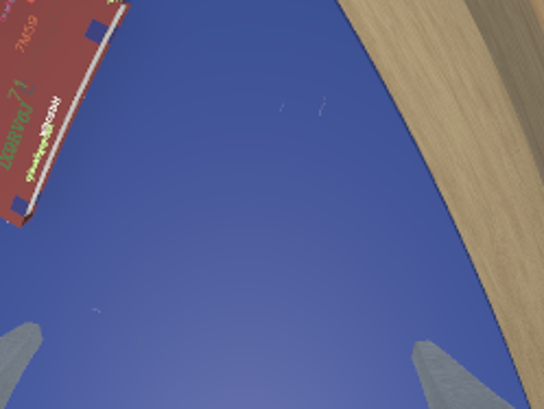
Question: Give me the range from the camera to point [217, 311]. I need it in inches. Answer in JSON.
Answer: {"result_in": 11.2}

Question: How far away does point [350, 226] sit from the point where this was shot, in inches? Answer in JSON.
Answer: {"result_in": 10.6}

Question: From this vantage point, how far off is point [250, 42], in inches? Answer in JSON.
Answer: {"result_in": 9.2}

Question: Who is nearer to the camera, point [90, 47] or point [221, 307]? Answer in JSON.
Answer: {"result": "point [90, 47]"}

